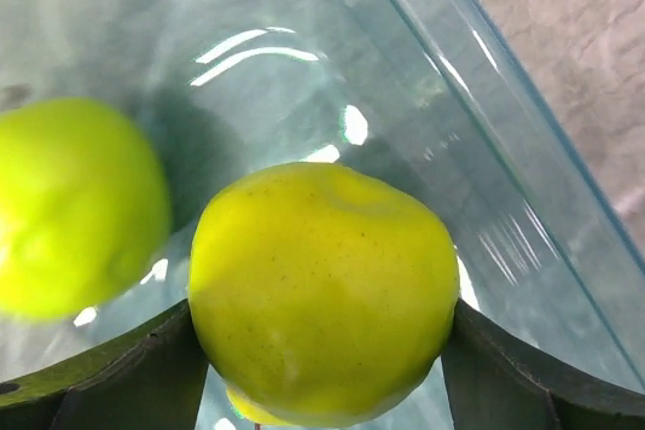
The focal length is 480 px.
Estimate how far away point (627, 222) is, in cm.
17.2
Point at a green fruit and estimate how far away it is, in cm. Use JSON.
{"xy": [59, 209], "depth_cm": 14.0}
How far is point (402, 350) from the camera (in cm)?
11.2
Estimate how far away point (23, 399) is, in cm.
6.8
